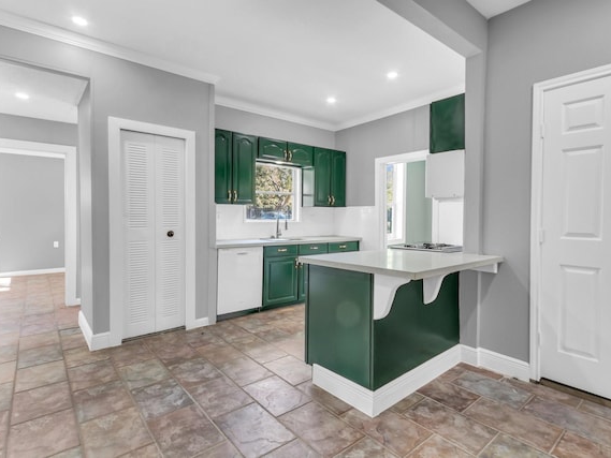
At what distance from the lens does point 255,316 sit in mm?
4160

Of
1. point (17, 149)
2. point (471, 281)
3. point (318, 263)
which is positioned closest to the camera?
point (318, 263)

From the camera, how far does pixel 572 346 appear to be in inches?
90.0

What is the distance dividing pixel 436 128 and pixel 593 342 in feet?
6.81

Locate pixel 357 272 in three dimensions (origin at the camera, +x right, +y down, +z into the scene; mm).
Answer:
(330, 280, 2166)

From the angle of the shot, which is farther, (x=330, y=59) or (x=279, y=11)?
(x=330, y=59)

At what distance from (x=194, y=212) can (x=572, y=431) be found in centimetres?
348

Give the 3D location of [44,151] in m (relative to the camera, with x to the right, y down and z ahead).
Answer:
(-3.75, -1.11, 4.97)

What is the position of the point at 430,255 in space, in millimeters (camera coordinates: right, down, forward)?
(954, 205, 2591)

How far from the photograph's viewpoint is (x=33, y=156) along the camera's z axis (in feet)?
22.7

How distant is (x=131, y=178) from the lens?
10.9 feet

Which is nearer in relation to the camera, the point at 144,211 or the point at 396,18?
the point at 396,18

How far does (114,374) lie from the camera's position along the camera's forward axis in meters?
2.65

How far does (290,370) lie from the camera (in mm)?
2702

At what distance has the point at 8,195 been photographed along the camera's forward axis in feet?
22.1

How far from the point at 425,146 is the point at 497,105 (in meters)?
1.81

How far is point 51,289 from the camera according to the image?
5701mm

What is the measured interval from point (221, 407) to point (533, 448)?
1766 mm

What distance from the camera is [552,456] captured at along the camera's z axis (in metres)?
1.68

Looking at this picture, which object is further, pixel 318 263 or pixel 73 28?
pixel 73 28

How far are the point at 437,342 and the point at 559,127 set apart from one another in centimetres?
176

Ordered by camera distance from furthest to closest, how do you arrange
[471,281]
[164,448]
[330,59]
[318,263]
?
[330,59]
[471,281]
[318,263]
[164,448]

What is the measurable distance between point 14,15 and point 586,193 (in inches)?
170
